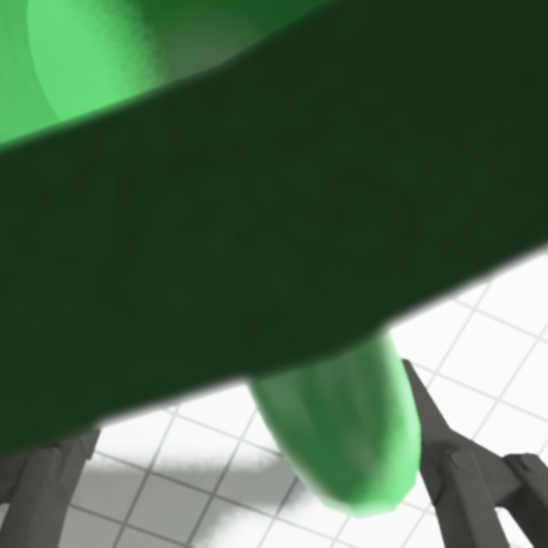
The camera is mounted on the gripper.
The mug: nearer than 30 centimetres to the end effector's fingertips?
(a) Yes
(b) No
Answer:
(a)
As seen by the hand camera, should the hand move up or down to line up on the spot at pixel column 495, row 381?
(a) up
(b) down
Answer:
(b)
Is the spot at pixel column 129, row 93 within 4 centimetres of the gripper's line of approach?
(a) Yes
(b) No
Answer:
(b)
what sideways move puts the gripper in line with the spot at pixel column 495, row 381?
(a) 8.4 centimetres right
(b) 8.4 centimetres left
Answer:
(a)
